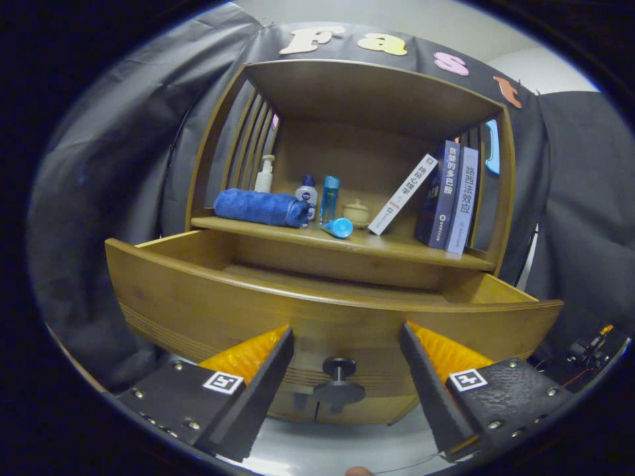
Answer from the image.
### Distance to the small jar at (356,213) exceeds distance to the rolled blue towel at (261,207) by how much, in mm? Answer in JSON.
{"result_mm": 161}

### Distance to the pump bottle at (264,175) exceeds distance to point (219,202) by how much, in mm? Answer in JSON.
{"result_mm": 173}

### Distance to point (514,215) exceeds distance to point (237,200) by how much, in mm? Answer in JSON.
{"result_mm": 226}

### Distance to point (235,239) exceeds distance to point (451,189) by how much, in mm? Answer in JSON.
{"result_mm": 76}

